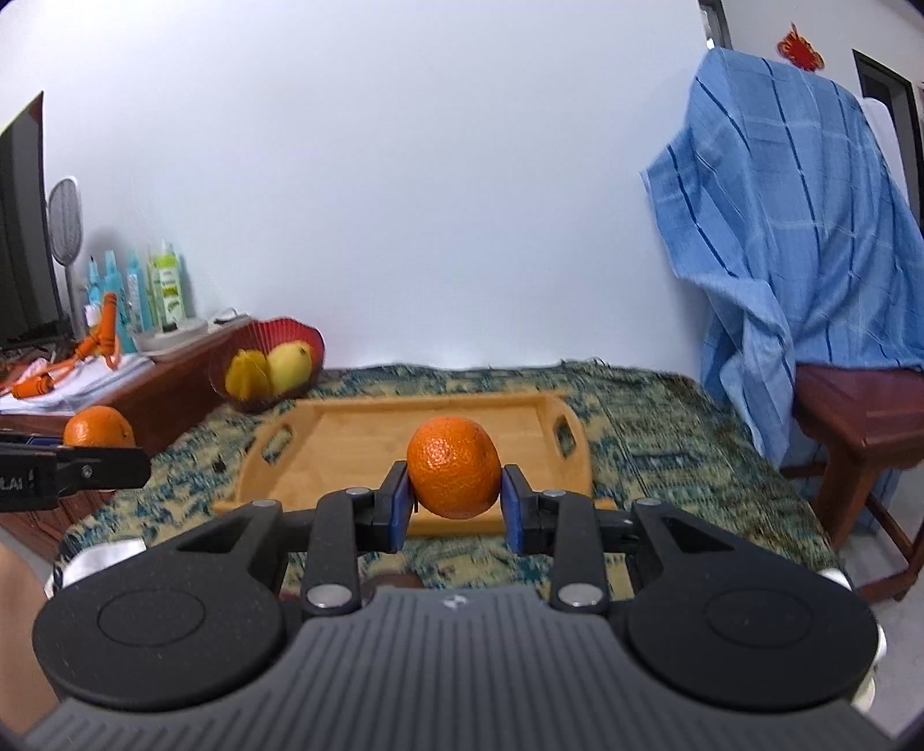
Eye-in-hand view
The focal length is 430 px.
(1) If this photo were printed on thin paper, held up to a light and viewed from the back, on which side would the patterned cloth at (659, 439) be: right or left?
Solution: left
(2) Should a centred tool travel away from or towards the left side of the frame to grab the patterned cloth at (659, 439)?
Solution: away from
